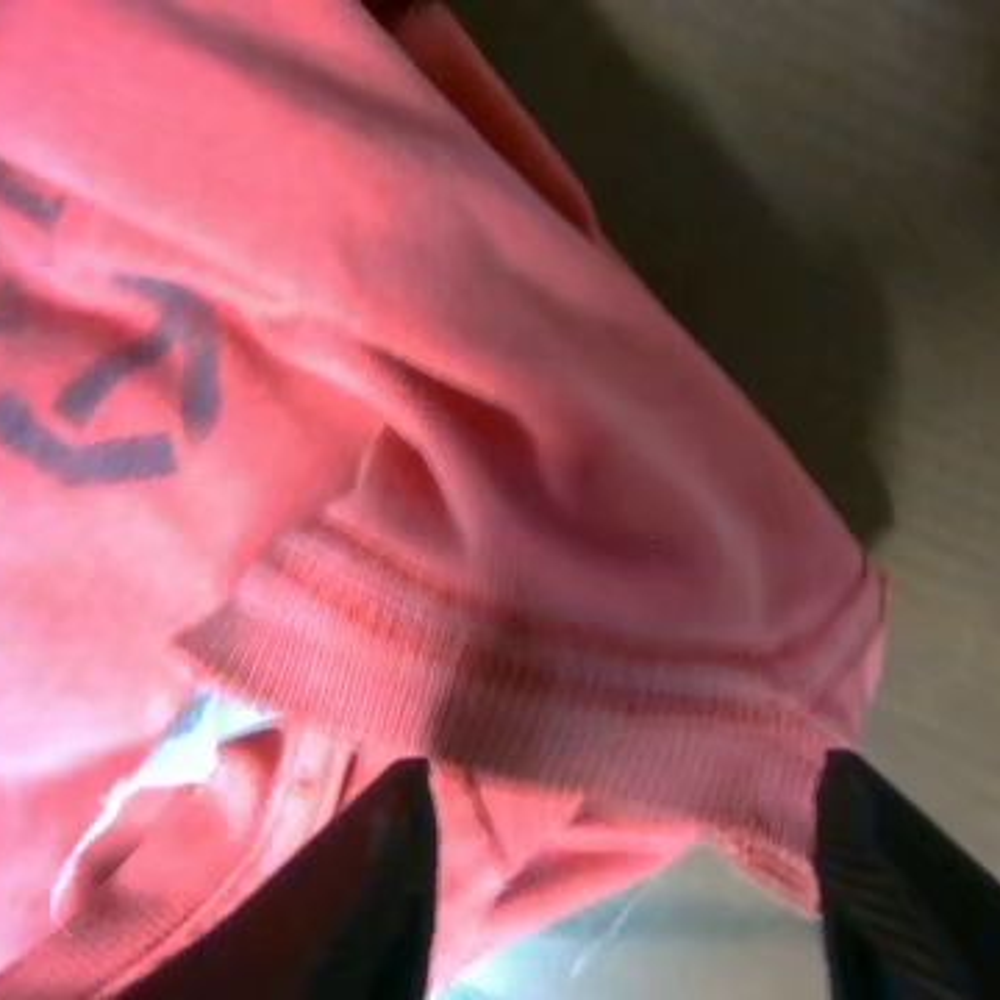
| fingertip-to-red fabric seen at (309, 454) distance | 95 mm. |
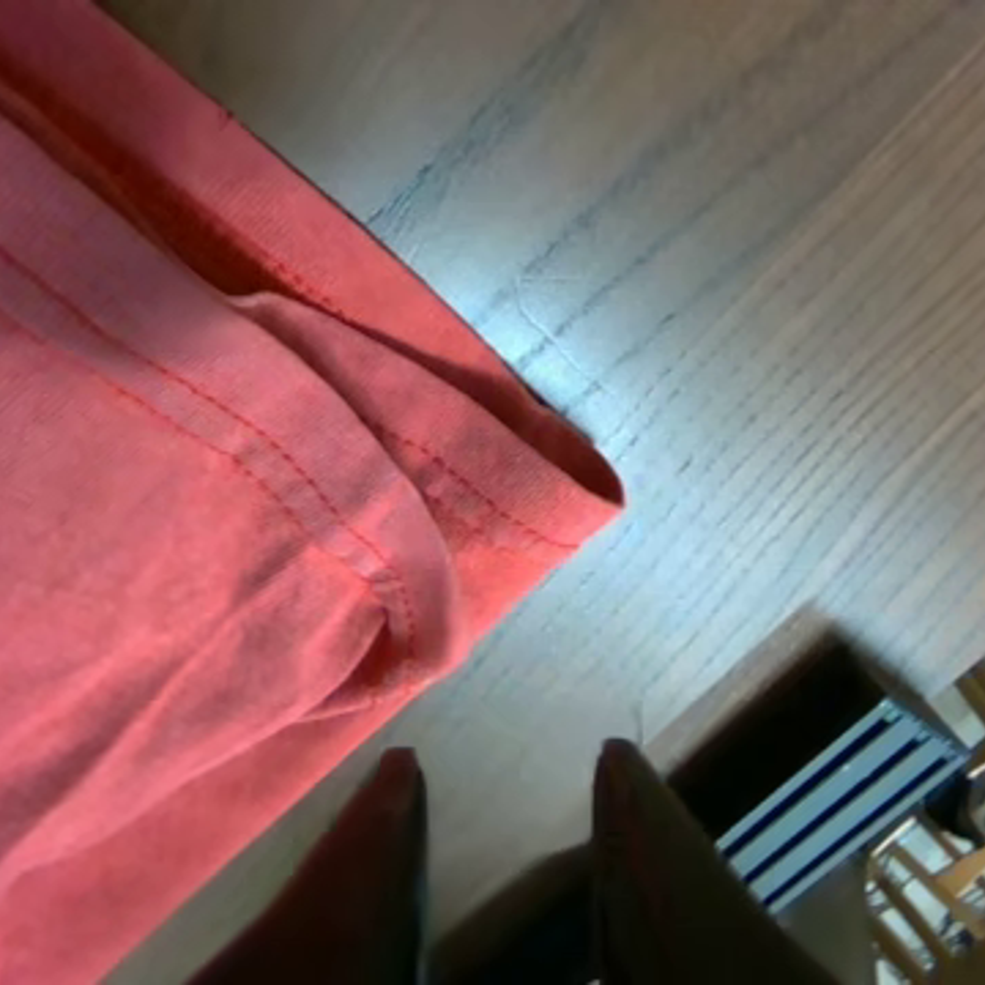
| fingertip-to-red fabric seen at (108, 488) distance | 80 mm. |
